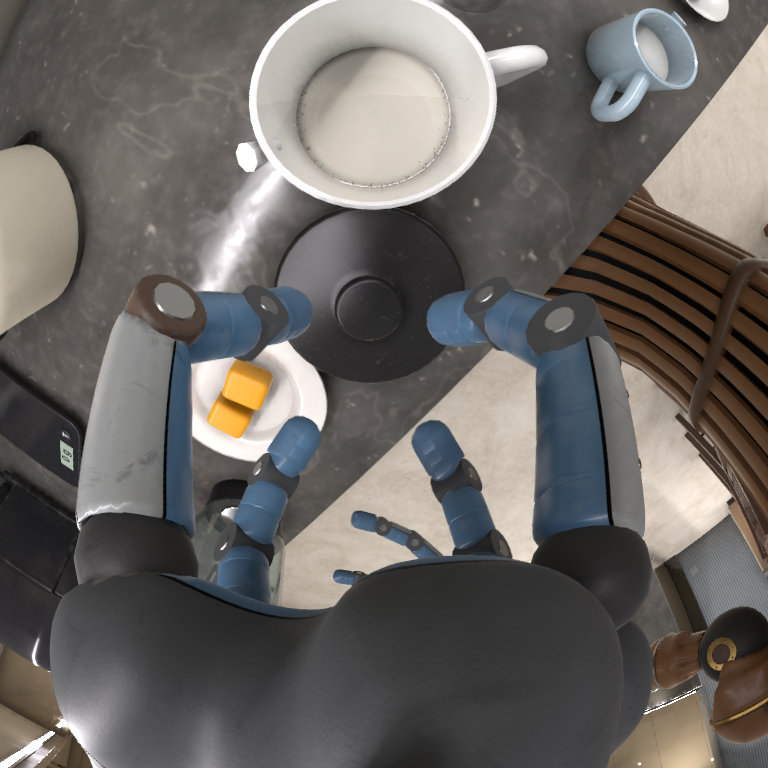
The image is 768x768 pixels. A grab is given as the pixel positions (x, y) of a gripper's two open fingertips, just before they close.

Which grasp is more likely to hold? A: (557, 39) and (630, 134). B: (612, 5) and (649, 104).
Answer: B

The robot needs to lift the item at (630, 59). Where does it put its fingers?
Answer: [[595, 13], [654, 108]]

